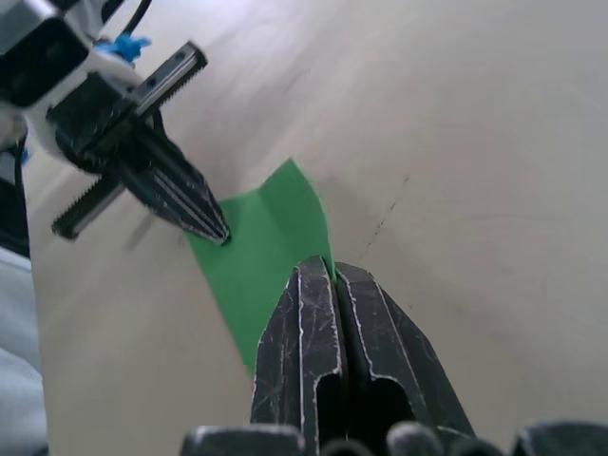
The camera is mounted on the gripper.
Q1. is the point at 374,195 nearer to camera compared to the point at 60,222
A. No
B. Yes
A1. B. Yes

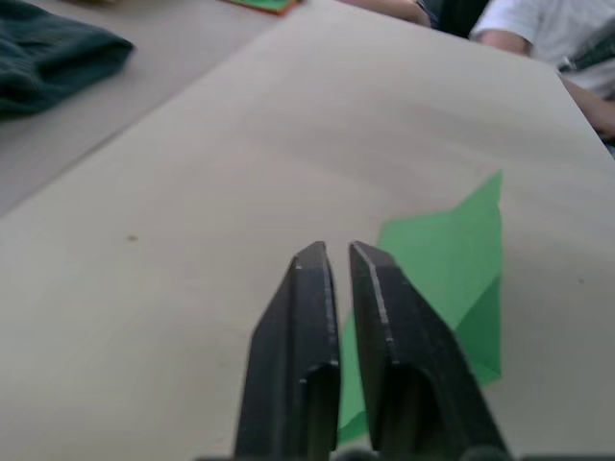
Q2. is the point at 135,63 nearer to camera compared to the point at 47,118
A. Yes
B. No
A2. B. No

